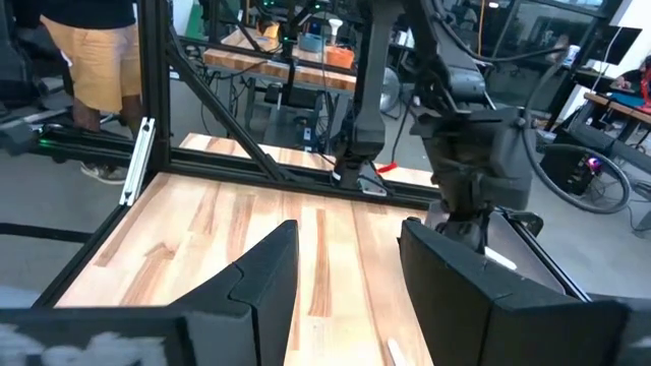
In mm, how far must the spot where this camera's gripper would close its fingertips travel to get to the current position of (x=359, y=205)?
558

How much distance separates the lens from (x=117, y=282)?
400 mm

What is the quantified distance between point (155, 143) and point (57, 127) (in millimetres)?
207

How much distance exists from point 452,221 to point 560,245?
2.522 m

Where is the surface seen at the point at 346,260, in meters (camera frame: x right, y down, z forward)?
(0.035, 0.122, 0.517)

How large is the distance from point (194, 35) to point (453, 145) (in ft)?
5.503

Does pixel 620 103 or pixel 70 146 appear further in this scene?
pixel 620 103

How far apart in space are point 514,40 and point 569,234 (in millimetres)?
3069

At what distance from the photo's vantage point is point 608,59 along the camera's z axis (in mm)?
3493

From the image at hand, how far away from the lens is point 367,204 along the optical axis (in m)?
0.673

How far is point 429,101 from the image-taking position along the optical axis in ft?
1.340

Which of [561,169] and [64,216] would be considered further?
[561,169]

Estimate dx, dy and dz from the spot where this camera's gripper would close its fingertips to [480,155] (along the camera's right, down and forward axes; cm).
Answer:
(16.5, -4.9, 26.2)

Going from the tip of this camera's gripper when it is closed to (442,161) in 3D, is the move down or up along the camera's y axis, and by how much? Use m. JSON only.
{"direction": "up", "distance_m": 0.045}

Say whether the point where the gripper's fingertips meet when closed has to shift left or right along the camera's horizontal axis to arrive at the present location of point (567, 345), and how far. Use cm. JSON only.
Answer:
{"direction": "right", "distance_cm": 2.3}

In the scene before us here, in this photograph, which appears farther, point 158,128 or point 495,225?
point 495,225

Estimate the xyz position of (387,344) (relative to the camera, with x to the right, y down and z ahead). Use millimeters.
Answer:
(77, 198, 404)

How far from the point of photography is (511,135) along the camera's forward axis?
34.4cm

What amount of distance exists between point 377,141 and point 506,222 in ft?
1.116

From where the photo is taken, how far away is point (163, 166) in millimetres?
614

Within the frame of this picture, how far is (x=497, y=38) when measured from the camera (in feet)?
14.745

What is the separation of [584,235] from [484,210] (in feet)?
9.437

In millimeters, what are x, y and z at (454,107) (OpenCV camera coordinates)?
(151, -87, 384)

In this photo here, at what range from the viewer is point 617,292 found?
2037 millimetres

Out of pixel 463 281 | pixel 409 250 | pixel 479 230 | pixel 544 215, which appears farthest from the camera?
pixel 544 215

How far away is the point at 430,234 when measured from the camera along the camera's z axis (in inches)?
3.78

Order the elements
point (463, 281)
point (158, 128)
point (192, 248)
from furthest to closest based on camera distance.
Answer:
point (158, 128)
point (192, 248)
point (463, 281)
